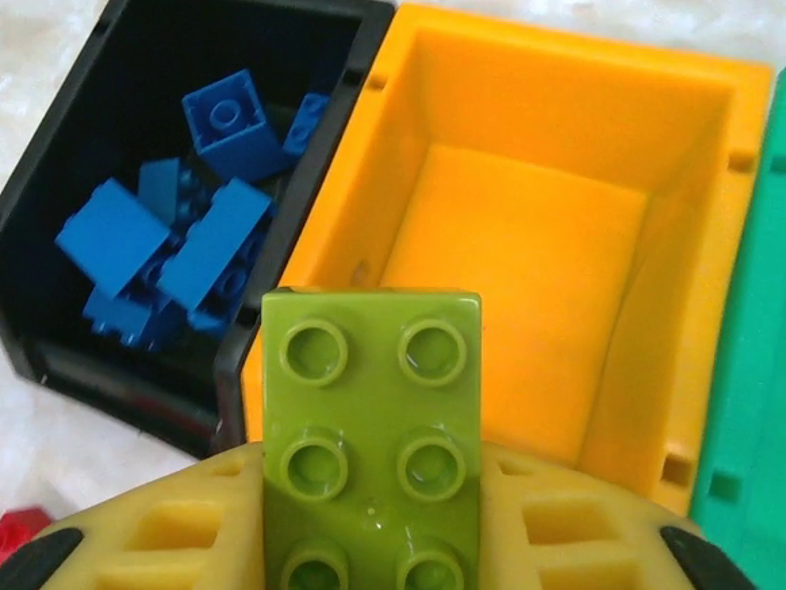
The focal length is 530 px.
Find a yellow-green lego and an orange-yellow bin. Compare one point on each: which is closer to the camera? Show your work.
Yellow-green lego: at (372, 464), depth ≈ 7.6 cm
Orange-yellow bin: at (562, 176), depth ≈ 23.7 cm
Compare the depths: 7.6 < 23.7
Answer: yellow-green lego
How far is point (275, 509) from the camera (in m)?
0.068
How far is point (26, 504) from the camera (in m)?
0.246
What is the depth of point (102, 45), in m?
0.212
